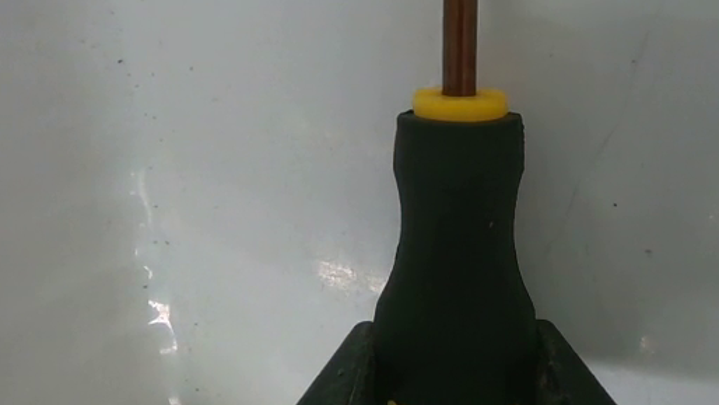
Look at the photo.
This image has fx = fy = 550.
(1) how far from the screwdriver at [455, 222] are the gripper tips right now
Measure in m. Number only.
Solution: 0.031
